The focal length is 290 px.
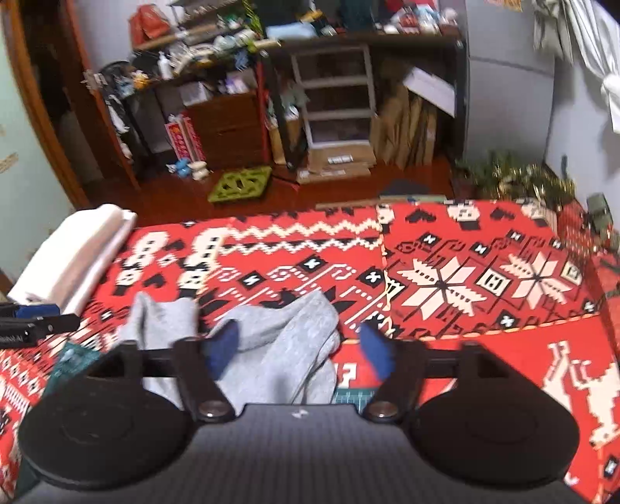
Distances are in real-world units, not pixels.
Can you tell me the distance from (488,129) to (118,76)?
2684 mm

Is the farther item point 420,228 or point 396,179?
point 396,179

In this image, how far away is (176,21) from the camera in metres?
1.440

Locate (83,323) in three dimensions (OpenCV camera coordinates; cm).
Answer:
(-35.3, 11.2, 36.0)

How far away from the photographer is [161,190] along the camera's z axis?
77.76 inches

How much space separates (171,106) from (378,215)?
2.341m

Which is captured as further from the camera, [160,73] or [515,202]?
[160,73]

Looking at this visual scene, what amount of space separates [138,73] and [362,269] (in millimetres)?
2339

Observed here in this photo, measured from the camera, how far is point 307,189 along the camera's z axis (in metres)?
1.558

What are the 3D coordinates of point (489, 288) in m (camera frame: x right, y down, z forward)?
(0.222, 0.039, 0.283)

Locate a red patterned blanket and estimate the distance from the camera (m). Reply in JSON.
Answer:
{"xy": [446, 279], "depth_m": 0.308}

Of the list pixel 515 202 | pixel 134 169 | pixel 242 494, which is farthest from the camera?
pixel 134 169

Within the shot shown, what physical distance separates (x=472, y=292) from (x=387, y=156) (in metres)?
1.523

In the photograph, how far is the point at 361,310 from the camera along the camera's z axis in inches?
12.03

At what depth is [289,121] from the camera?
5.344 ft

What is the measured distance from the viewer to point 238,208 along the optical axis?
1.543 metres

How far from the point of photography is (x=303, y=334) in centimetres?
28.3

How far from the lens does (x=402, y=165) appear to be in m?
1.570
